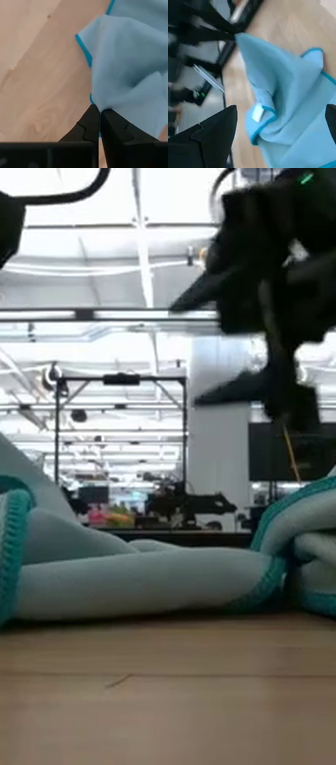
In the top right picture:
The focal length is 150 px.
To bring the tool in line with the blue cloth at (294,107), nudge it right.
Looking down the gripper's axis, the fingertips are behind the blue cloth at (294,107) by 13 centimeters.
